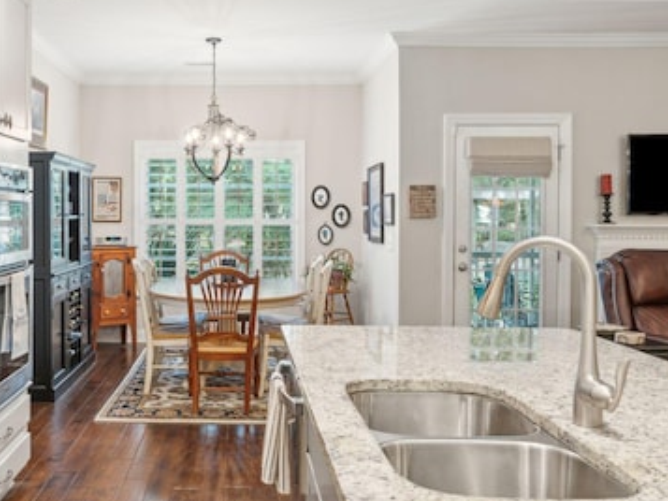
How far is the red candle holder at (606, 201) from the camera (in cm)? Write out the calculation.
Endpoints: (606, 173), (605, 224)
Actual size ≈ 38.1 cm
Apparent size = √((606 - 605)² + (224 - 173)²) = 51 px
Focal length ≈ 690 px
Distance = focal length × actual size / apparent size = 690 × 38.1 / 51 = 515.5 cm
